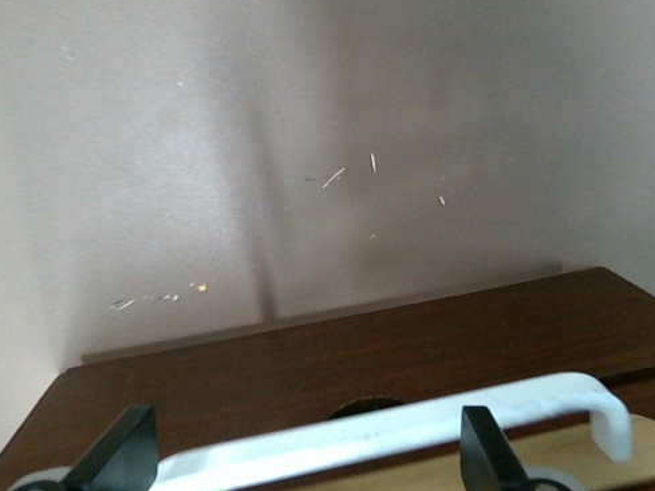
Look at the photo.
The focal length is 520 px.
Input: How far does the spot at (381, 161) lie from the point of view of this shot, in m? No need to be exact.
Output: ~0.30 m
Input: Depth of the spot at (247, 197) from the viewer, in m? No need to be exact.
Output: ~0.30 m
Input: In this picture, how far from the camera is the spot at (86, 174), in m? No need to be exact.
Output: ~0.28 m
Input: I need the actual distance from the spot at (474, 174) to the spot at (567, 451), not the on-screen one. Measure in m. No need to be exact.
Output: ~0.17 m
